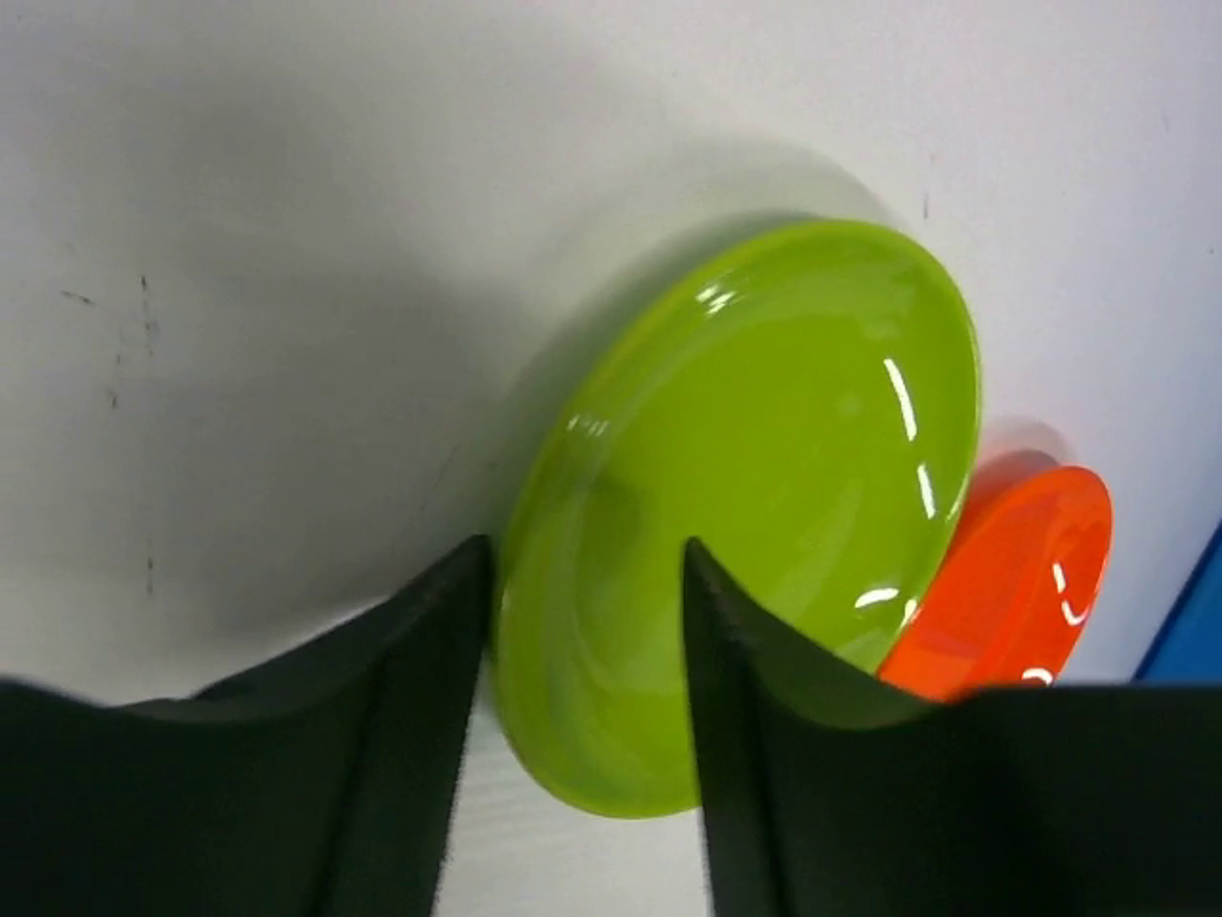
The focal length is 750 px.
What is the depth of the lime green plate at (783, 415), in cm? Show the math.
Real size ≈ 14.6 cm
Edge pixels: (556, 793), (912, 243)
Size in the image = √((912 − 556)² + (793 − 243)²) = 655 px
Depth = focal length × real size ÷ size in the image = 750 × 14.6 ÷ 655 = 16.7 cm
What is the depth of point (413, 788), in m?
0.097
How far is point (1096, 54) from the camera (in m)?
0.205
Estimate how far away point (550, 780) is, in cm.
16.8
